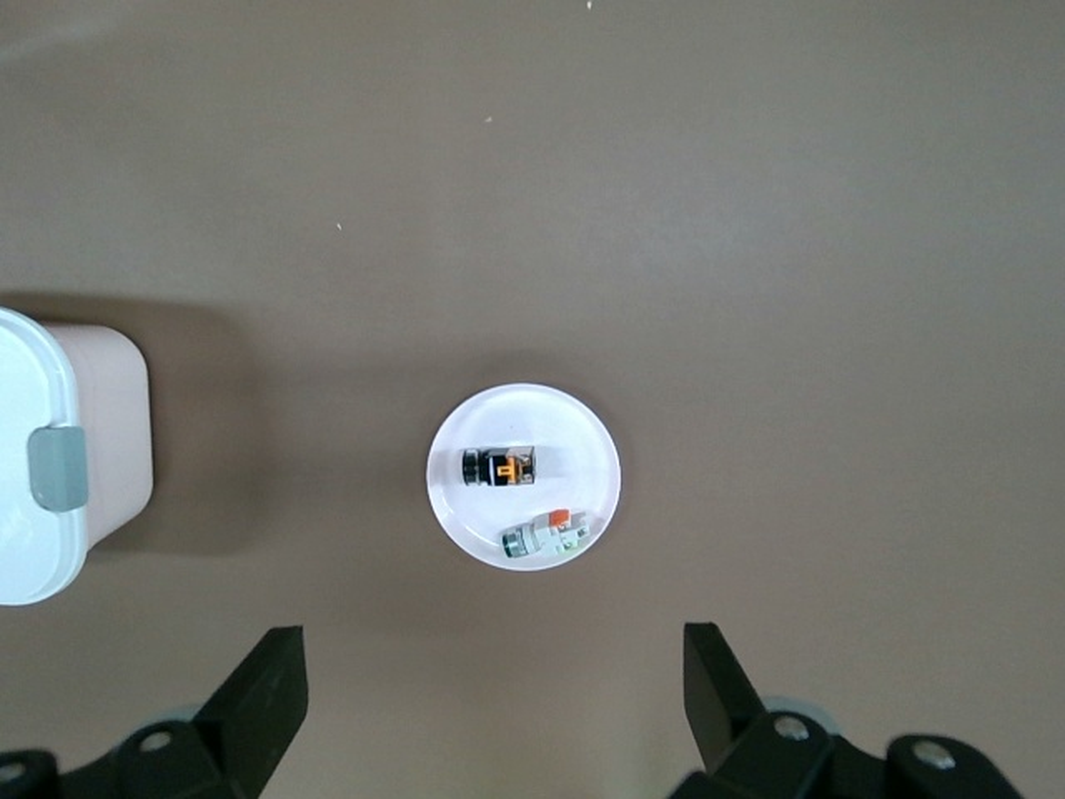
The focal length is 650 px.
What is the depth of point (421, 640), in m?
0.67
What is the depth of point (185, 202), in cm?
60.1
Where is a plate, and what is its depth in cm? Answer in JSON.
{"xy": [520, 415], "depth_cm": 61.7}
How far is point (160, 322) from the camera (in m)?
0.62
